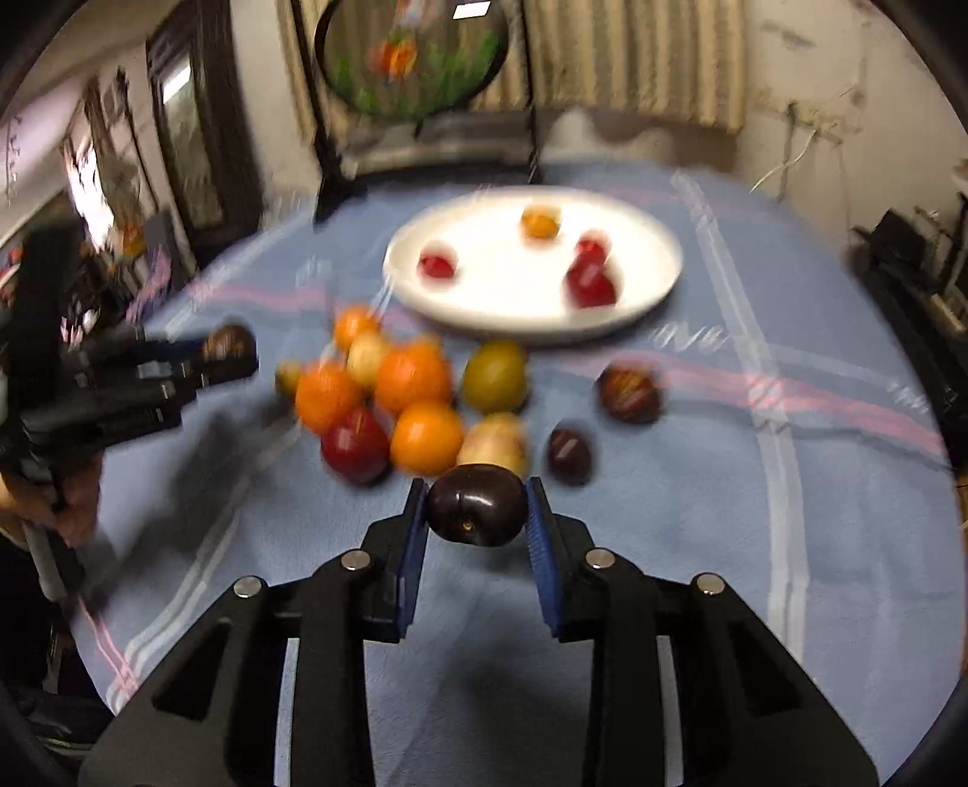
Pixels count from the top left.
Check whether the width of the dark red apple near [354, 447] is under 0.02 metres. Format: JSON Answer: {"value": false}
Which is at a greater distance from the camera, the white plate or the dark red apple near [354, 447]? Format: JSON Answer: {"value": "white plate"}
